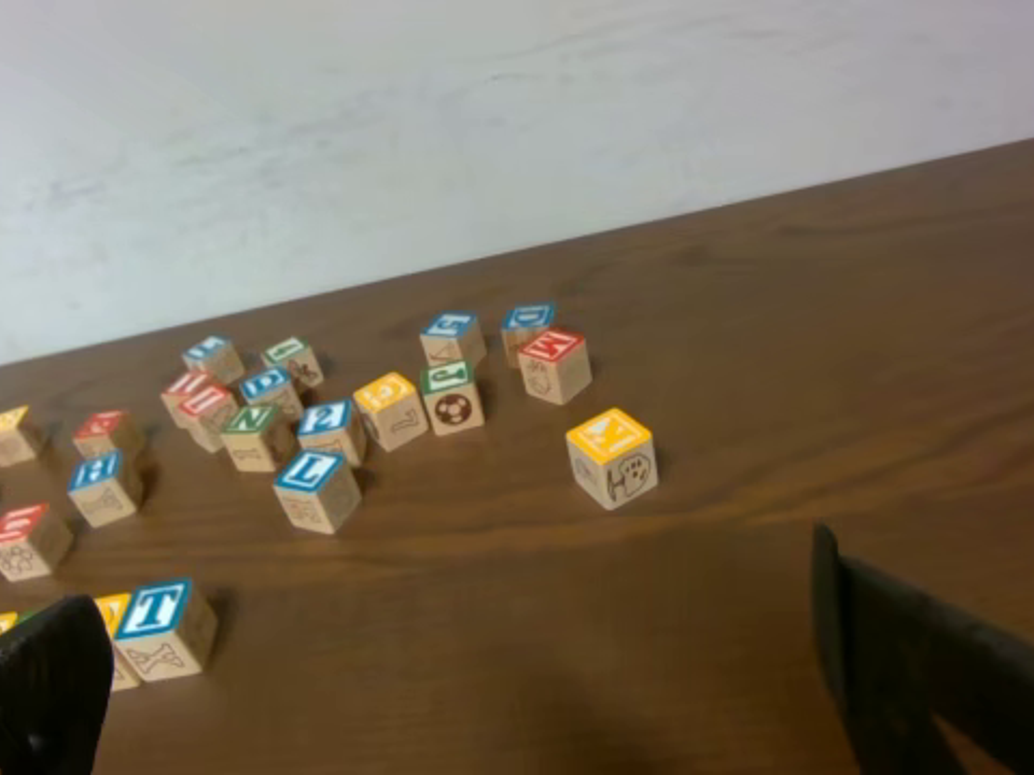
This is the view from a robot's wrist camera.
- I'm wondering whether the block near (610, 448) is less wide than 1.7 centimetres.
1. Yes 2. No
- 2.
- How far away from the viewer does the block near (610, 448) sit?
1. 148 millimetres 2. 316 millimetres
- 2.
